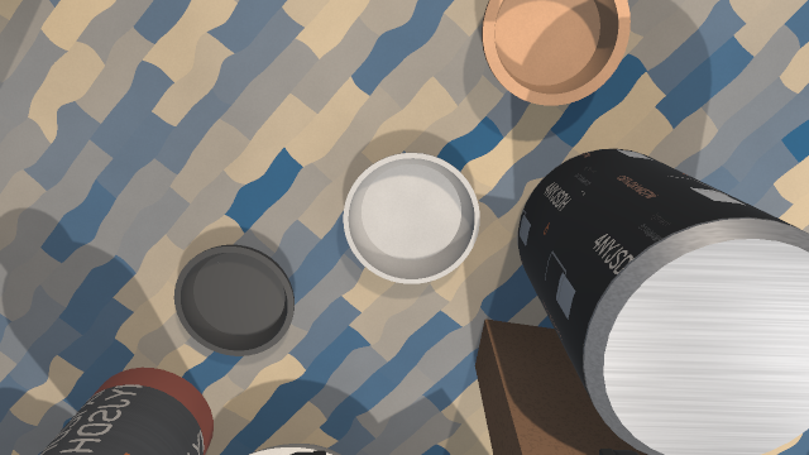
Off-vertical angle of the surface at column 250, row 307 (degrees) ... 90
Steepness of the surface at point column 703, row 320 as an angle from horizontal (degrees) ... 0
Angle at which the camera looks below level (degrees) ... 73
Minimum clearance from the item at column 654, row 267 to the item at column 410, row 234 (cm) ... 1.8
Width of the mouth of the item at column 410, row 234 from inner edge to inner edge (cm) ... 5.2
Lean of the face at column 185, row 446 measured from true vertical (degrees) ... 0
